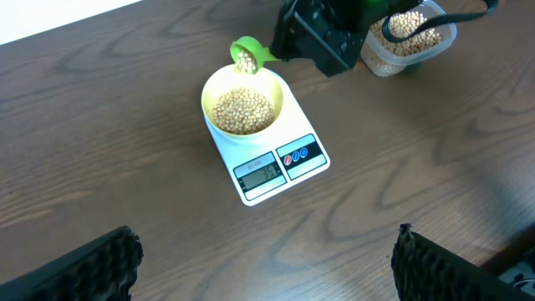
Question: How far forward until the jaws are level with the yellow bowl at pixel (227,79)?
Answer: Roughly 0.348 m.

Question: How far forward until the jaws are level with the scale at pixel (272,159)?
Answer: Roughly 0.303 m.

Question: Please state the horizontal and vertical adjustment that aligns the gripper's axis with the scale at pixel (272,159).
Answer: Shift 0.004 m right and 0.126 m down.

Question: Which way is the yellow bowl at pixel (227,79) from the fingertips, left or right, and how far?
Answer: Around 0.064 m left.

